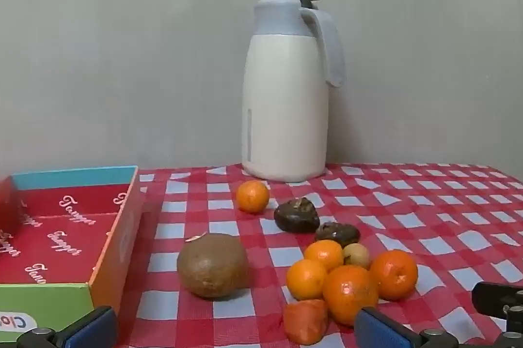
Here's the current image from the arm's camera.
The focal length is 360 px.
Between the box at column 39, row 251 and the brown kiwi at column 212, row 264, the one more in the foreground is the brown kiwi.
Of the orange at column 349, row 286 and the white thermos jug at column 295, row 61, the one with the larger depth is the white thermos jug.
